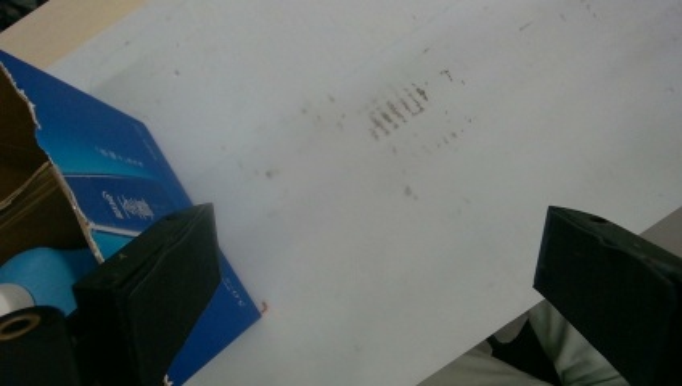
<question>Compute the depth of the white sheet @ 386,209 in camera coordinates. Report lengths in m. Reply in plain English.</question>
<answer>The distance from the camera to the white sheet @ 386,209 is 0.356 meters.</answer>
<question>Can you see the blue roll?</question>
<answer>yes</answer>
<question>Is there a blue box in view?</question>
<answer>yes</answer>
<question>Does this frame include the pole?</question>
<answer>no</answer>
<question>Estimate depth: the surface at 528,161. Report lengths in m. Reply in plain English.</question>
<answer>The distance from the camera to the surface at 528,161 comes out to 0.353 meters.</answer>
